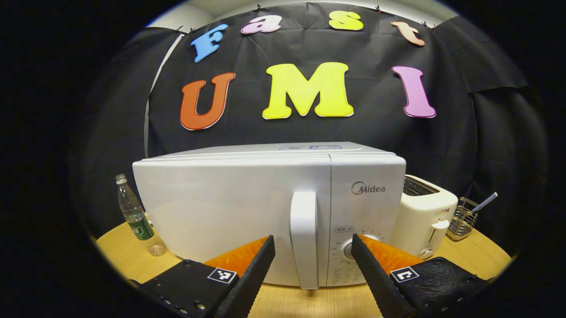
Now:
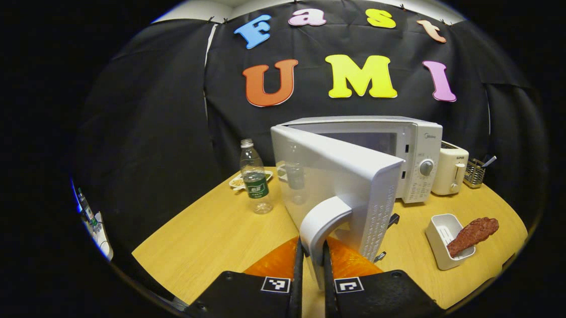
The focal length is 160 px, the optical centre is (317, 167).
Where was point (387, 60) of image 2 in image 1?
[344, 67]
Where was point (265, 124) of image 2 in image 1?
hidden
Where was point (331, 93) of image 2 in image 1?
[265, 113]
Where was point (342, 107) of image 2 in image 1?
[281, 130]
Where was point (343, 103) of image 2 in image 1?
[283, 125]
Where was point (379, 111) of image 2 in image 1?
[326, 135]
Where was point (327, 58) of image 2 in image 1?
[269, 69]
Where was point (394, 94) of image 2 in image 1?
[349, 112]
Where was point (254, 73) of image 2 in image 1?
[192, 89]
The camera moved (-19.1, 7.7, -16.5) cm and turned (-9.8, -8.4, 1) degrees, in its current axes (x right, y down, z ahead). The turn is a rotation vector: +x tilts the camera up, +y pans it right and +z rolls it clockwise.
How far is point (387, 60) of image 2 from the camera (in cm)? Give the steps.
In image 1: (344, 67)
Lens distortion: too large to triangulate
Depth by eye ≈ 60.4 cm
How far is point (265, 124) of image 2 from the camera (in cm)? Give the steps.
In image 1: hidden, so can't triangulate
Depth by eye ≈ 75.7 cm
